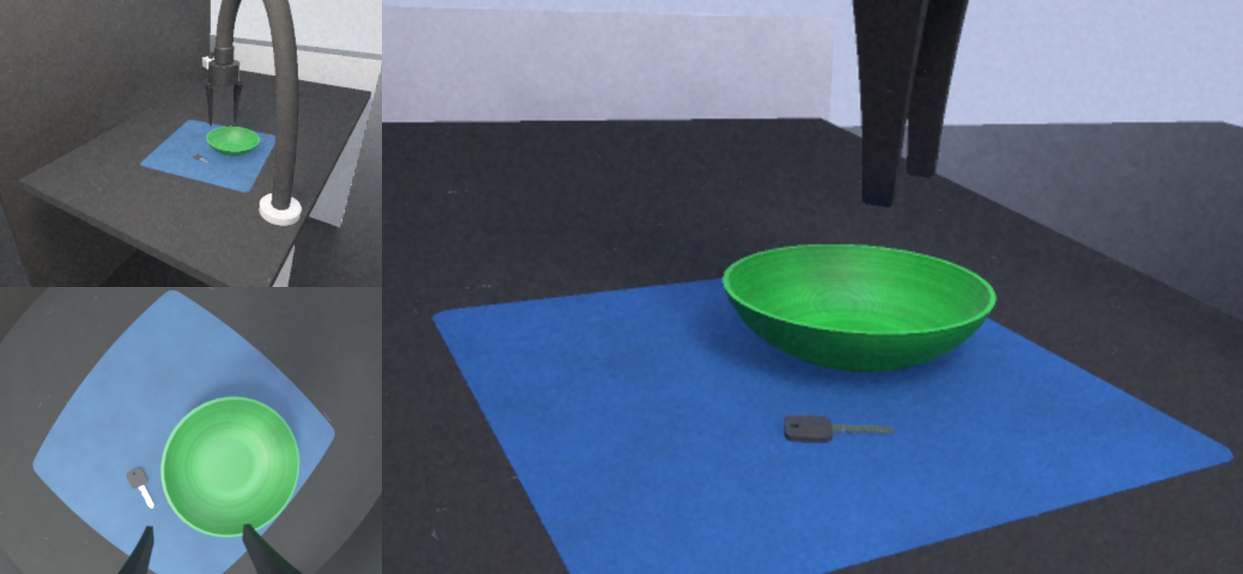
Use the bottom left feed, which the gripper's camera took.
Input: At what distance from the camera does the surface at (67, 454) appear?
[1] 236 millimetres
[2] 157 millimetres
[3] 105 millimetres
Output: 1
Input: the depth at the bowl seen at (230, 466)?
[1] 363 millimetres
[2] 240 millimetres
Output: 2
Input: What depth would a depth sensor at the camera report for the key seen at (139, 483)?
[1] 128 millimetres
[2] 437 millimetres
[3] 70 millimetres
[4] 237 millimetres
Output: 4
